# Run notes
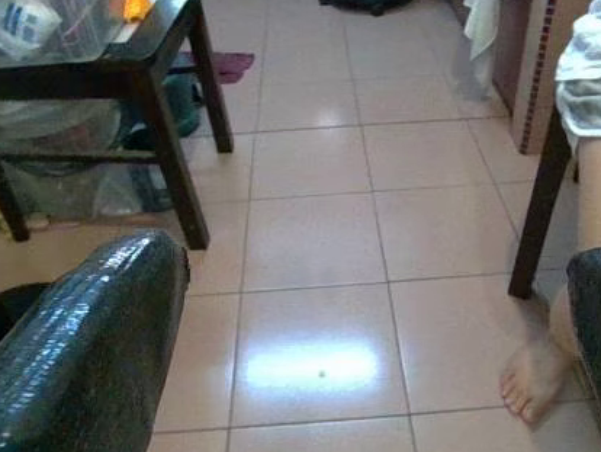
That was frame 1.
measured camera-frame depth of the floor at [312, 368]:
96.9 cm.
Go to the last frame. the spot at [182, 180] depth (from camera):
109.0 cm.
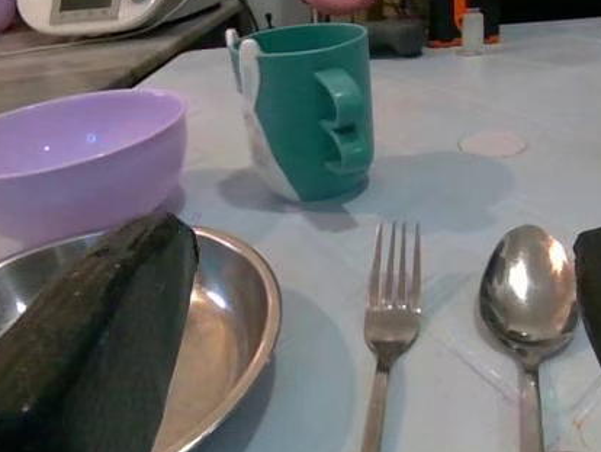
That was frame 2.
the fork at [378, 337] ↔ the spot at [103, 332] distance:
18.6 cm.
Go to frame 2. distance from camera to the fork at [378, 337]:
24.1 cm.
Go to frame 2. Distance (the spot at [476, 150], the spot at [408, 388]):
22.8 cm.
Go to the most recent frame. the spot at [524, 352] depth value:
22.4 cm.
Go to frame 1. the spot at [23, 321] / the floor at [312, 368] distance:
92.7 cm.
